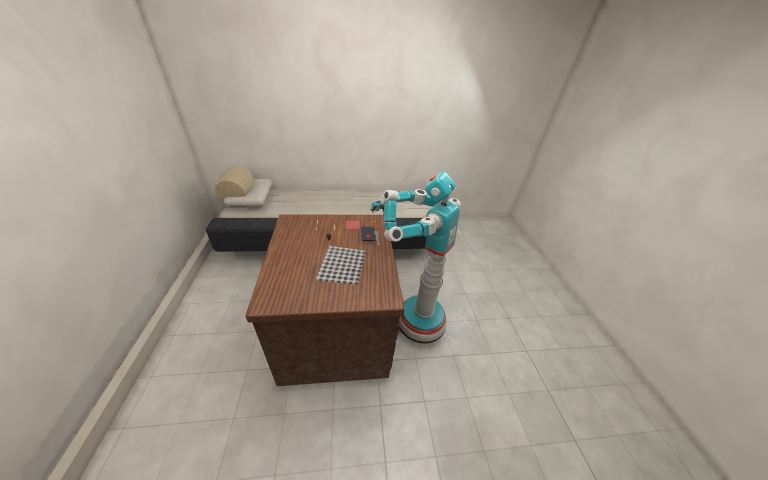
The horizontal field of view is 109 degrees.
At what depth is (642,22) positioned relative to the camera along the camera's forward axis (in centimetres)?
204.7

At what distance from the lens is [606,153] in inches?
92.19

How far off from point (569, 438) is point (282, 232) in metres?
2.258

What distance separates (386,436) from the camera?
1658 mm

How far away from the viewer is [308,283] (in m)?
1.508

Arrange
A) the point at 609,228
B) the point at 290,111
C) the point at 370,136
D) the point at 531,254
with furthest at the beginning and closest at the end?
the point at 531,254, the point at 370,136, the point at 290,111, the point at 609,228

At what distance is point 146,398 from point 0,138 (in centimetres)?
155.1

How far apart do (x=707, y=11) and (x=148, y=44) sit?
3.884 meters

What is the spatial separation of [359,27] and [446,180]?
1.729 meters

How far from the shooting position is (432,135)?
2.929m

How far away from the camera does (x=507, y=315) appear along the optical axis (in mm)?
2432

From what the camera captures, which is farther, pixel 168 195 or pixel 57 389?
pixel 168 195

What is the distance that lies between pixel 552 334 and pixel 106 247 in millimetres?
3349

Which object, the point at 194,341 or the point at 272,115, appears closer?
the point at 194,341

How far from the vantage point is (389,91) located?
2.618 m

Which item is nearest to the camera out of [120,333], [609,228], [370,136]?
[120,333]

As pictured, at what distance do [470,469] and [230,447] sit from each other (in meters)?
1.373

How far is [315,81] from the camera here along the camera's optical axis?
2.501 m

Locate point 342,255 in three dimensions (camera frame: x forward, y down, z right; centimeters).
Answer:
(170.3, 9.6, -25.8)

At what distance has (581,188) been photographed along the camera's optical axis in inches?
102.18

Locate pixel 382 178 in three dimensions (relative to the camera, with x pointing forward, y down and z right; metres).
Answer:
(3.182, -0.714, -0.017)

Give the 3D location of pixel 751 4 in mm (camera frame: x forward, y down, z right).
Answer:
(1496, -1285, 2005)
